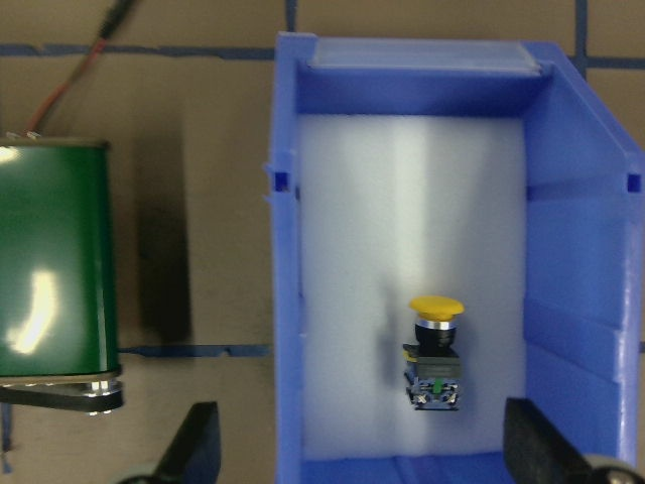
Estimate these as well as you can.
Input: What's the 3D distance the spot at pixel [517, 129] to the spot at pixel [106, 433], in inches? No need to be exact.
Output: Approximately 16 in
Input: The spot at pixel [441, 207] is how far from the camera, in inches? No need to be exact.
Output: Approximately 14 in
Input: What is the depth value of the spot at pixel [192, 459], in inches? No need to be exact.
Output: Approximately 5 in
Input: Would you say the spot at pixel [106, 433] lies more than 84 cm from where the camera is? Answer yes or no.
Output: No
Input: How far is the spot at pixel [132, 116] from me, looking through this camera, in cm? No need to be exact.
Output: Approximately 37 cm
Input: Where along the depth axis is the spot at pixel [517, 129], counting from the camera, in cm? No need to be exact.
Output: Approximately 36 cm
